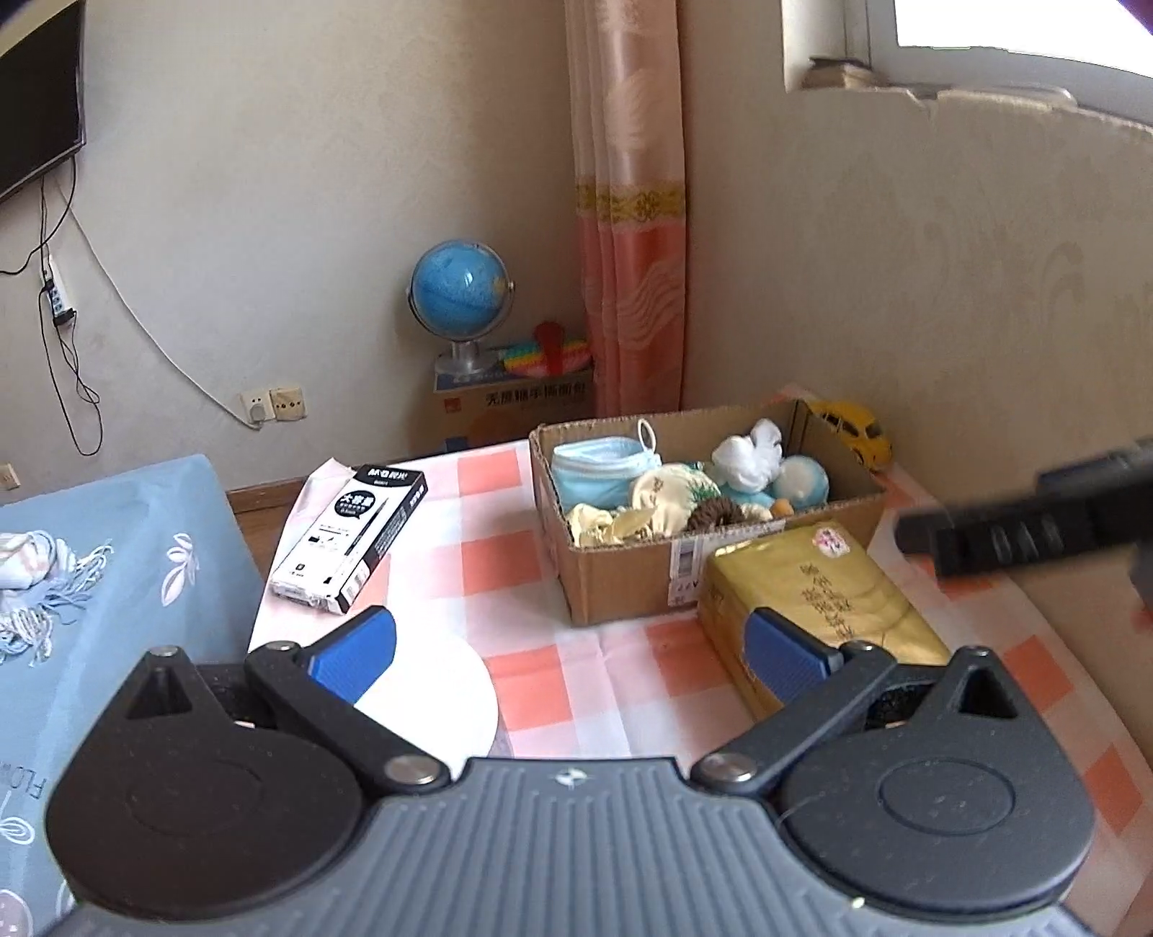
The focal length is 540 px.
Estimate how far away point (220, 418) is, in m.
1.20
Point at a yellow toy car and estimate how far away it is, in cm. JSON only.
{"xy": [855, 424], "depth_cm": 45.5}
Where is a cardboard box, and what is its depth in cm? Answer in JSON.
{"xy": [330, 564], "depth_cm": 36.4}
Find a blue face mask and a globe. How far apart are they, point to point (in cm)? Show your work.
Blue face mask: at (594, 473), depth ≈ 37.7 cm
Globe: at (458, 287), depth ≈ 99.4 cm
Gap in the image plane ≈ 44.7 cm
Depth gap = 99.4 - 37.7 = 61.7 cm
Total distance = √(gap in the image plane² + depth gap²) = √(44.7² + 61.7²) = 76.2 cm
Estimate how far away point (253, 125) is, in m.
0.84
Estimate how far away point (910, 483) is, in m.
0.44
